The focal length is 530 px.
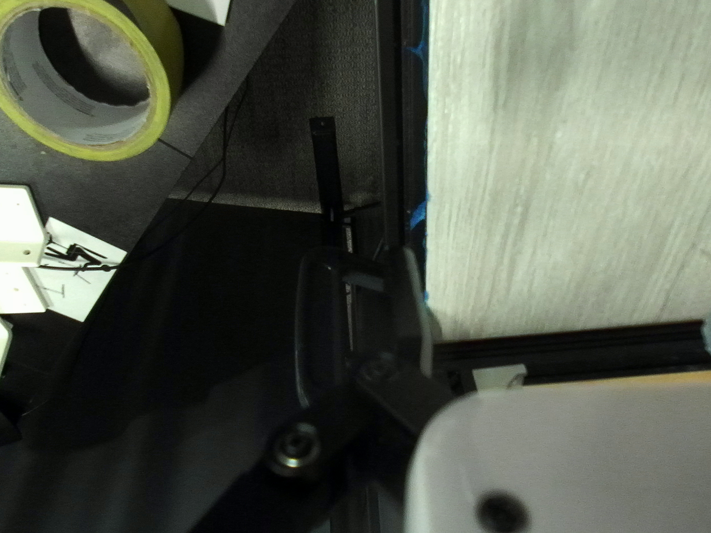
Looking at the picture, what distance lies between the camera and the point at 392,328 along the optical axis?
121mm

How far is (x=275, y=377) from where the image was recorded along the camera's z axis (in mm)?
840

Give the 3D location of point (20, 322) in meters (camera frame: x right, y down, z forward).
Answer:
(-0.299, 0.050, 0.477)

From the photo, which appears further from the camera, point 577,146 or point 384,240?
point 384,240

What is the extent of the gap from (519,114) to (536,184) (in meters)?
0.035

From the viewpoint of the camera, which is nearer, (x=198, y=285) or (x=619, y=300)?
(x=619, y=300)

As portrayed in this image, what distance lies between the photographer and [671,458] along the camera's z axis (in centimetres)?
7.3

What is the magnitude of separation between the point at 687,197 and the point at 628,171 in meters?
0.035

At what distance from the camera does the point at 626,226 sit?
0.252 metres

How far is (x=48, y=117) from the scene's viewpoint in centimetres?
31.2

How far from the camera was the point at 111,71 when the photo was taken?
339mm

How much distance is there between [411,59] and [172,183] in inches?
9.59

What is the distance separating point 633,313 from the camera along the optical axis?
290 millimetres

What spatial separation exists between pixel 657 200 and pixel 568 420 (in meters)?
0.204

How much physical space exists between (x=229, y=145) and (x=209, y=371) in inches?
20.30

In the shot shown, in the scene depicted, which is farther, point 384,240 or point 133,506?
point 133,506

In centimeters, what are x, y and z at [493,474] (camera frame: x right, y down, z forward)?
(1.9, 2.8, 7.3)

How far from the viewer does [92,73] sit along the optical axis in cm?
33.9

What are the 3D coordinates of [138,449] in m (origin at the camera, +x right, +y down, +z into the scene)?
(-0.295, 0.249, 0.729)

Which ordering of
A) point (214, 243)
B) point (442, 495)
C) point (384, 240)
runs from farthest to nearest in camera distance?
point (214, 243) > point (384, 240) > point (442, 495)

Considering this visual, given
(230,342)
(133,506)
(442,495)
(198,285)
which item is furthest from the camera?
(198,285)

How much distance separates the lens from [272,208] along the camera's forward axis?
1.219 m
